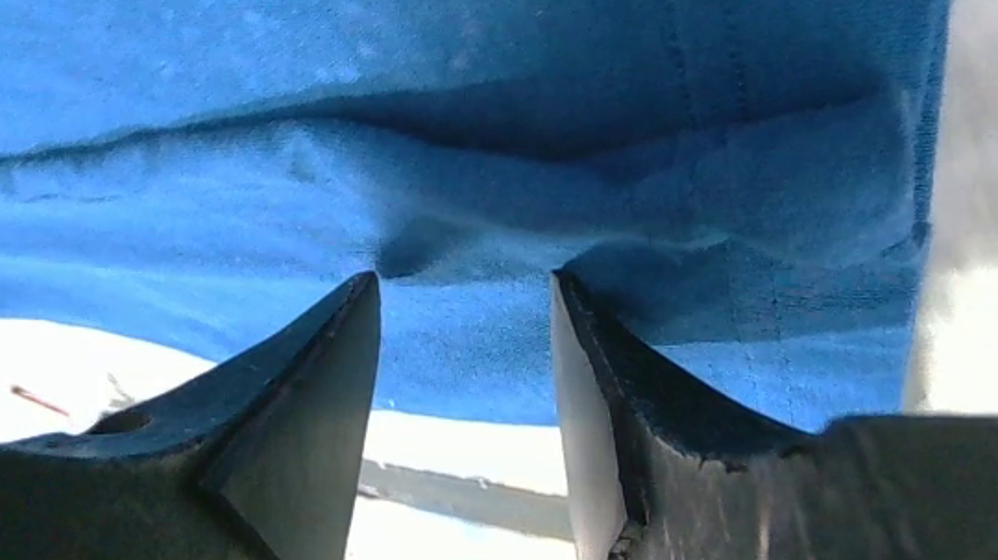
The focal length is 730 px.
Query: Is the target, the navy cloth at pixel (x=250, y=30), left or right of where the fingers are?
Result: left
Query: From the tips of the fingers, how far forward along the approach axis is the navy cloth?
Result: 6 mm
